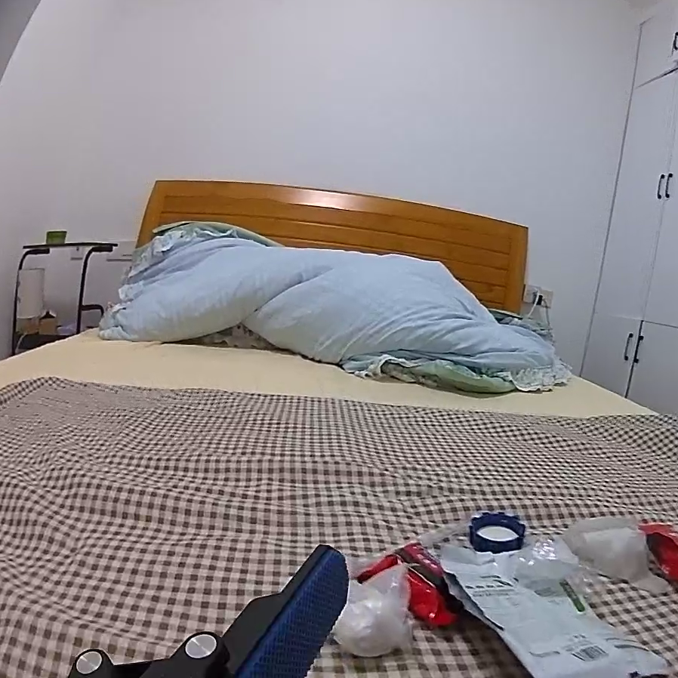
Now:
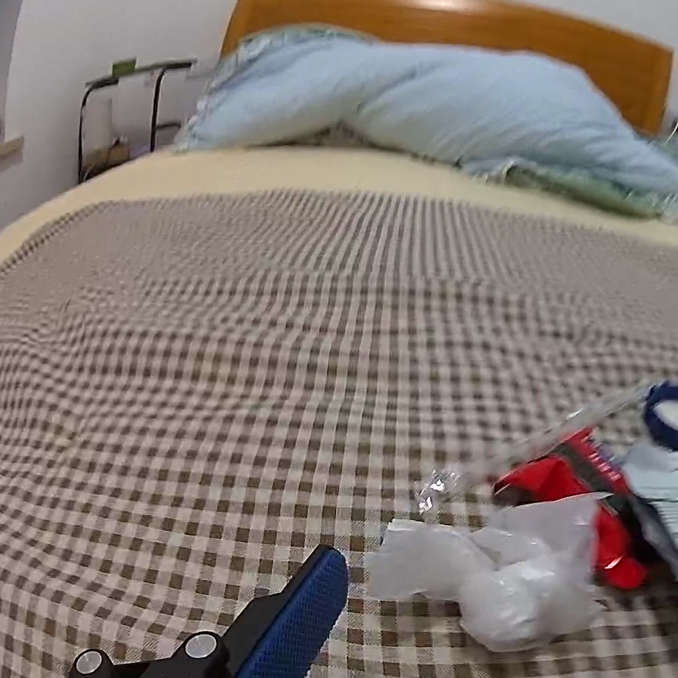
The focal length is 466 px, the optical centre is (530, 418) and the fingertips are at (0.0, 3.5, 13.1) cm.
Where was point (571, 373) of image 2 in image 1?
[418, 516]
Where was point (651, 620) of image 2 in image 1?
[464, 647]
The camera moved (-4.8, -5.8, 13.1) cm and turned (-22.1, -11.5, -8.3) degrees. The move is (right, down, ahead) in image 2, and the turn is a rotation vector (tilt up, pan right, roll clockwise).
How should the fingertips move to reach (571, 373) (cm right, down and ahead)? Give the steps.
Match in image 1: (418, 516)
Lens distortion: too large to triangulate
Depth by eye ≈ 32.6 cm
Right of the camera = (x − centre x) × depth ÷ focal length = (571 − 530) × 32.6 ÷ 466 = 2.9 cm
Down from the camera = (y − centre y) × depth ÷ focal length = (373 − 418) × 32.6 ÷ 466 = -3.1 cm
Offset = (right, down, depth) − fingertips = (2.9, -3.1, 32.6) − (0.0, 3.5, 13.1) = (2.9, -6.6, 19.5) cm
Between the fingers? no
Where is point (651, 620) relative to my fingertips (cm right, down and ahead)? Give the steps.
Match in image 1: (464, 647)
Lens distortion: large, but it has little effect on this depth
With the camera's turn undone = (464, 647) rotated by (22.1, 11.5, 8.3) degrees = (544, 446)
Parallax in y = 446 − 620 = -174 px
Pixels from centre = 446 − 418 = 28 px
Depth = (focal length × move down − pixels from centre × move ahead) ÷ parallax = (466 × (-5.8) − 28 × 13.1) ÷ (-174) = (-2702.8 − 366.8) ÷ (-174) = -3069.6 ÷ (-174) = 17.6 cm
Right of the camera ≈ 5.0 cm
Down from the camera ≈ 8.4 cm
Offset = (right, down, depth) − fingertips = (5.0, 8.4, 17.6) − (0.0, 3.5, 13.1) = (5.0, 4.9, 4.5) cm
Between the fingers? no
